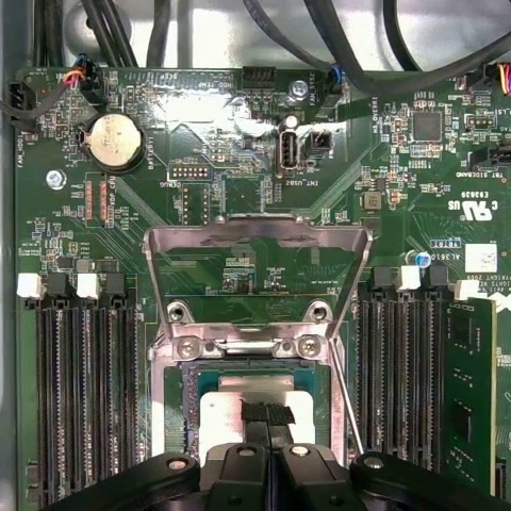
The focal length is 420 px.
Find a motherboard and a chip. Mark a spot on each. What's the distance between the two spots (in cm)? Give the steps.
Motherboard: at (205, 210), depth ≈ 16.8 cm
Chip: at (426, 121), depth ≈ 17.0 cm
Gap in the image plane ≈ 9.6 cm
Depth gap = 17.0 − 16.8 = 0.2 cm
Total distance = √(gap in the image plane² + depth gap²) = √(9.6² + 0.2²) = 9.6 cm
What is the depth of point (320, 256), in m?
0.17
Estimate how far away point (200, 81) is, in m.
0.17
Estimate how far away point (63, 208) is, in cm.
16.6
